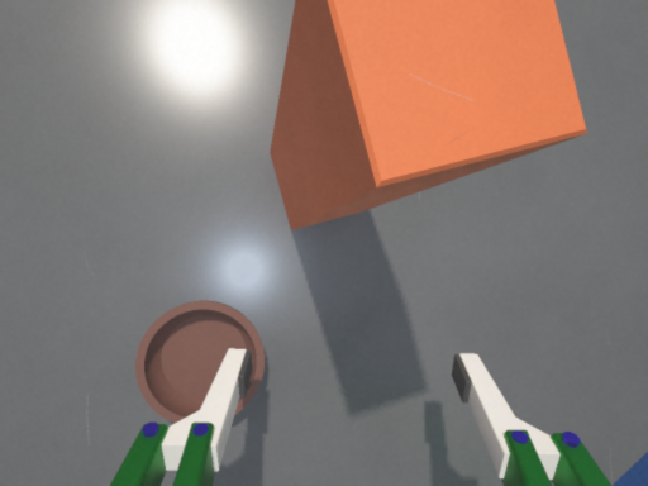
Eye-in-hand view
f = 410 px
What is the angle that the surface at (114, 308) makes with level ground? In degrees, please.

0 deg

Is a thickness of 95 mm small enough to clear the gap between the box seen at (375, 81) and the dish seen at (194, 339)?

No

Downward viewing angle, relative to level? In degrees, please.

80 deg

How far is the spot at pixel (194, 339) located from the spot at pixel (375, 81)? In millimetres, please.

176 mm

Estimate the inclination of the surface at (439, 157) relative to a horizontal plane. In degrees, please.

0 deg

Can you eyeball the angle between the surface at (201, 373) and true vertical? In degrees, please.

90 deg

